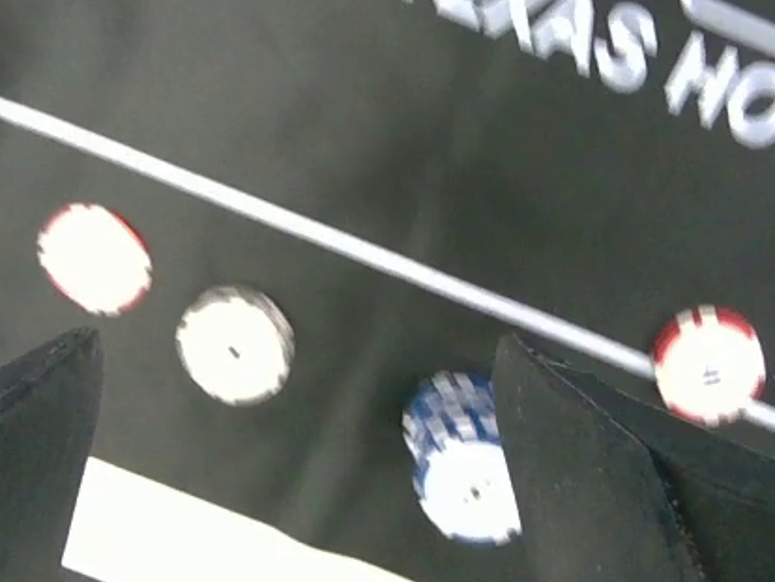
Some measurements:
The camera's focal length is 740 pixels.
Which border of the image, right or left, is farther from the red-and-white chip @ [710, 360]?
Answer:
left
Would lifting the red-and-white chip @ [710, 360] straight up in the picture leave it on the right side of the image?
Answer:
yes
